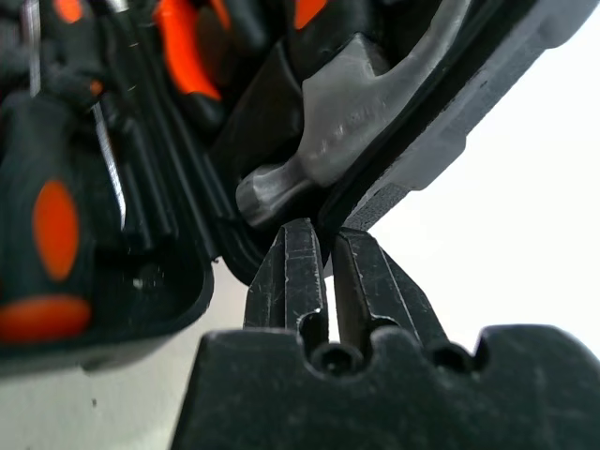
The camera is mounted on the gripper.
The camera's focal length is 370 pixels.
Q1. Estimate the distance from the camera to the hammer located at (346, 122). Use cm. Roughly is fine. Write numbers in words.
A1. Eleven centimetres

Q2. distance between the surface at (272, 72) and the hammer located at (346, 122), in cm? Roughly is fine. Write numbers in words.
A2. Five centimetres

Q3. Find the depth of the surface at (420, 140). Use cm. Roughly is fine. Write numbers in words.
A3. Nine centimetres

